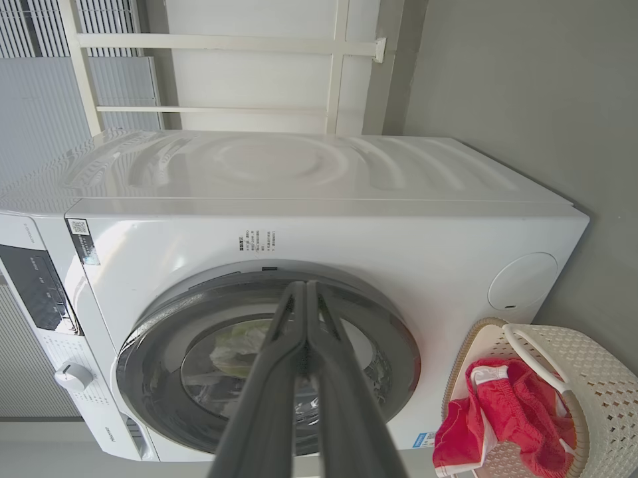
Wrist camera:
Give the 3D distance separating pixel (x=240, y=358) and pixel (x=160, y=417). ~0.16 m
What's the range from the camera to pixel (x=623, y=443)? ~0.33 m
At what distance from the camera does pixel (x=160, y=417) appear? ~0.50 m
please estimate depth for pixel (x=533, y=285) ~0.48 m
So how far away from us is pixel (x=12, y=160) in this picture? ~1.02 m
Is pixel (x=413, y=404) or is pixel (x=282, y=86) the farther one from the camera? Pixel (x=282, y=86)
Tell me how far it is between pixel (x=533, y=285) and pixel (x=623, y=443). ~0.20 m
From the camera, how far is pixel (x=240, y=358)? ~0.53 m
